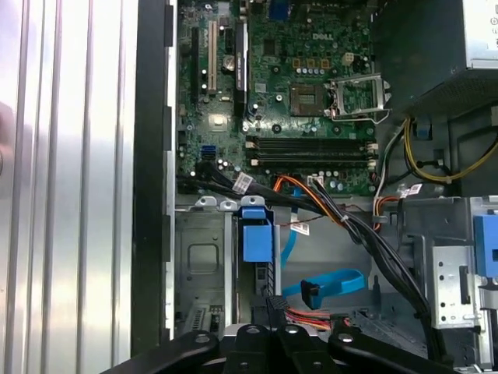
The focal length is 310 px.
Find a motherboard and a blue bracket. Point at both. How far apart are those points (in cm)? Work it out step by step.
Motherboard: pixel (263, 62), depth ≈ 38.3 cm
Blue bracket: pixel (485, 224), depth ≈ 22.6 cm
Offset in the image plane ≈ 24.1 cm
Depth offset = 38.3 − 22.6 = 15.7 cm
Total distance = √(offset in the image plane² + depth offset²) = √(24.1² + 15.7²) = 28.8 cm
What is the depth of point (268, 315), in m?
0.14
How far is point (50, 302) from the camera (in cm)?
36.1
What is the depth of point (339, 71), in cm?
38.8
